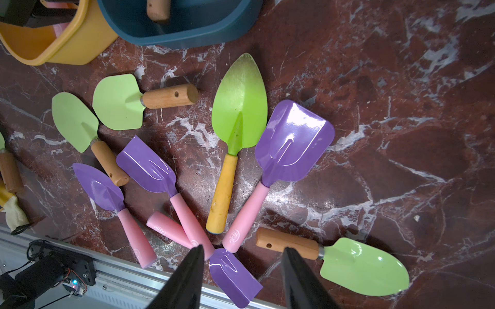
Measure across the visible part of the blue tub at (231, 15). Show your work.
Actual size ≈ 14.2 cm
Edges: (109, 24), (253, 24)
Size in the image = 253 − 109 = 144 px
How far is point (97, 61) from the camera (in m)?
0.263
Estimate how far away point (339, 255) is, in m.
0.229
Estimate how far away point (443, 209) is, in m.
0.192
